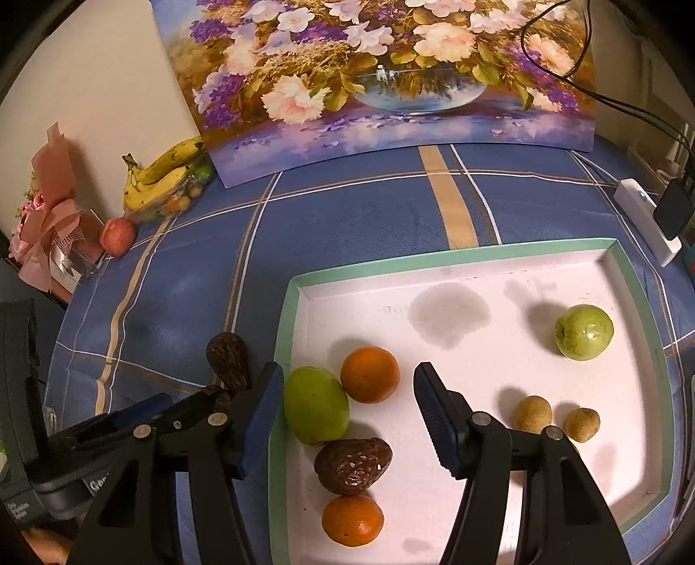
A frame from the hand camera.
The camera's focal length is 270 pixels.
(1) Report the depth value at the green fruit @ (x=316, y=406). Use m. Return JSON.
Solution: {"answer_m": 0.141}
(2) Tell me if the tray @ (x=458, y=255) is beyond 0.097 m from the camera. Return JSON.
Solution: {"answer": true}
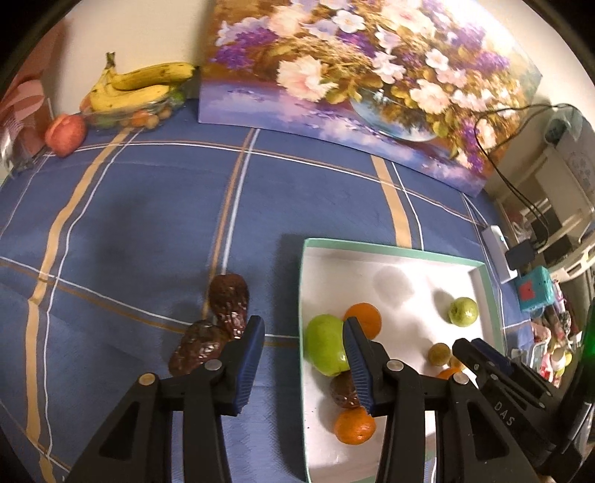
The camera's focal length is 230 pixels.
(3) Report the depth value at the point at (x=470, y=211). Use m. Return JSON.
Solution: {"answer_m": 0.380}
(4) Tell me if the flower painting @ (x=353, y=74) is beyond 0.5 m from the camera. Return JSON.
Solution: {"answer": false}
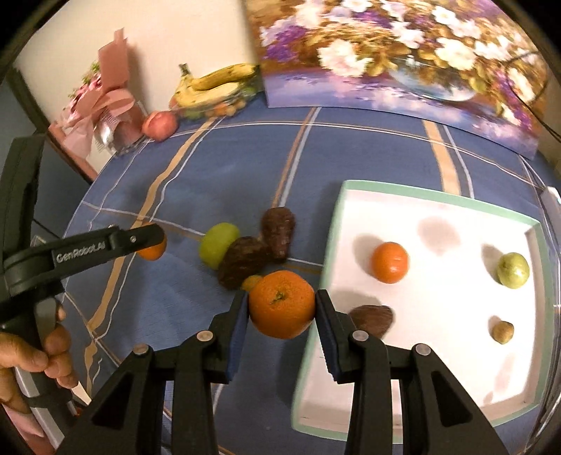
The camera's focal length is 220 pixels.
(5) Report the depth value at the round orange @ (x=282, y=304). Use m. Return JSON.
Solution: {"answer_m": 0.103}
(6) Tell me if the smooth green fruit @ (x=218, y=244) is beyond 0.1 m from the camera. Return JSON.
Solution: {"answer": true}
